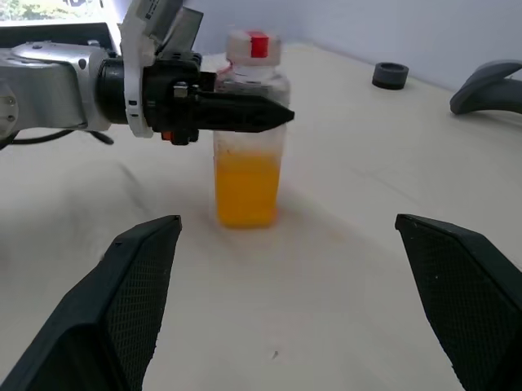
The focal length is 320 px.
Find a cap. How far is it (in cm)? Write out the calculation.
Location: (253, 48)
Endpoints: (227, 48), (280, 48)
Apparent size = 280 - 227 = 53 px
Actual size ≈ 3.8 cm
Depth = focal length × actual size / apparent size = 320 × 3.8 / 53 = 22.9 cm
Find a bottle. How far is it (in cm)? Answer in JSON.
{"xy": [247, 158], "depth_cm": 25.6}
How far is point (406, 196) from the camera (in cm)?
34.6
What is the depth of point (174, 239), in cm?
9.7
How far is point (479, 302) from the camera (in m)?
0.066
